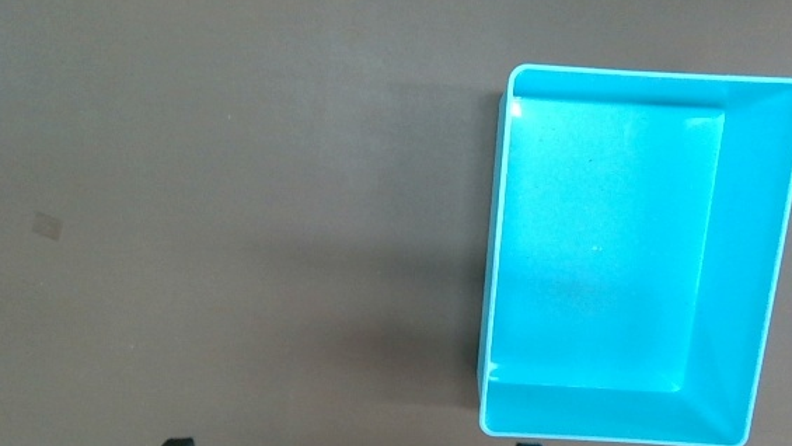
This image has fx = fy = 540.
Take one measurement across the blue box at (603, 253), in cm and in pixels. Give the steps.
Real size ≈ 24.6 cm
Endpoints: (490, 244), (778, 268)
Apparent size = √((778 − 490)² + (268 − 244)²) = 289 px
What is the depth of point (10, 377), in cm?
59.6
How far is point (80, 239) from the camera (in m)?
0.567
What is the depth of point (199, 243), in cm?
56.4
